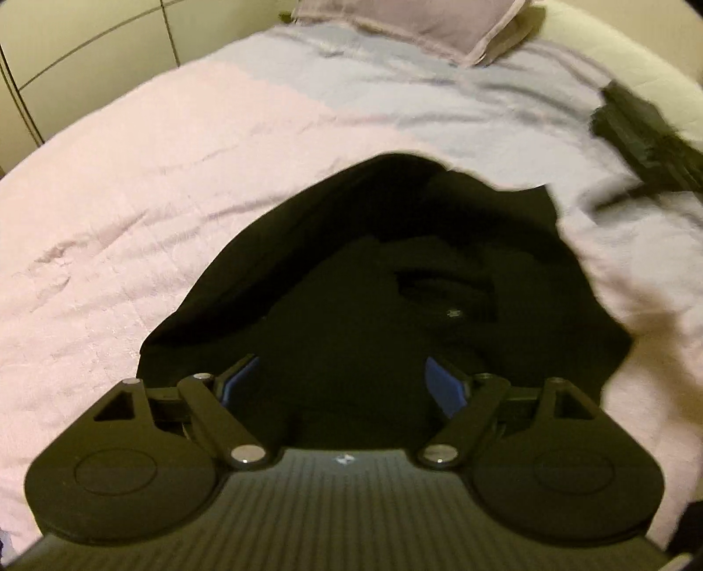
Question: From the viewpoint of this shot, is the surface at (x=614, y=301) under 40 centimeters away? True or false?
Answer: true

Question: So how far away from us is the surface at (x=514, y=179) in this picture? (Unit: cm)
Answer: roughly 36.4 centimeters

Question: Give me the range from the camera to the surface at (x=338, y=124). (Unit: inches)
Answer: roughly 17.4 inches

